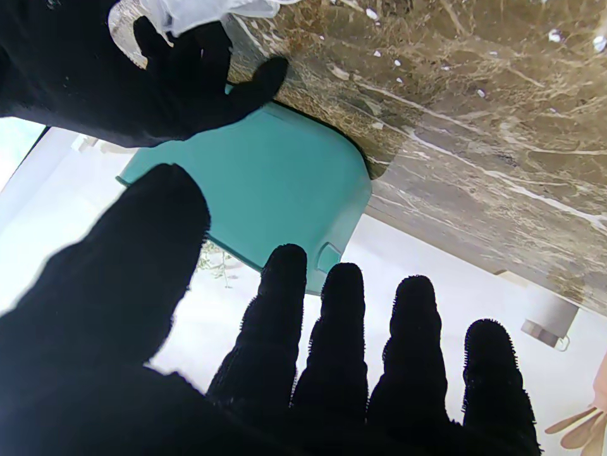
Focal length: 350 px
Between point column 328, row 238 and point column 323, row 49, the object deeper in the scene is point column 328, row 238.
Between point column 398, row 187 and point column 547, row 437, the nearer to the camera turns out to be point column 398, row 187.
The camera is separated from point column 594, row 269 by 307 millimetres.
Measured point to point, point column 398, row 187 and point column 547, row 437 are 404 millimetres apart.
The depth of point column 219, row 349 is 658 millimetres.
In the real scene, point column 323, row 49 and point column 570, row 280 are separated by 352 millimetres, point to point.
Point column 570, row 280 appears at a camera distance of 364 millimetres.
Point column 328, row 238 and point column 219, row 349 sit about 429 millimetres from each other.
